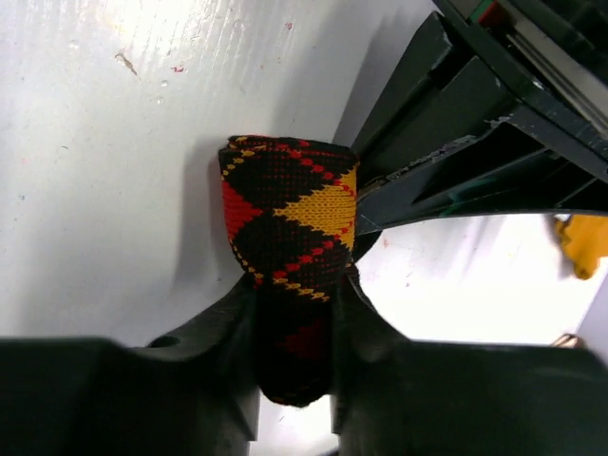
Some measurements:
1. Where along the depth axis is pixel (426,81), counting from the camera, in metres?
0.111
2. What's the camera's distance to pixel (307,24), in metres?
0.135
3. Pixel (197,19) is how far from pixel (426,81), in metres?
0.072
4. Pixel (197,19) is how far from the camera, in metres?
0.114
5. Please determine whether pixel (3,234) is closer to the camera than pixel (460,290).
yes
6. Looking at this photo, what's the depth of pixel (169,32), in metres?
0.111
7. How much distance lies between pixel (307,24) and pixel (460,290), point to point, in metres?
0.210
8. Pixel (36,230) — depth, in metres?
0.108
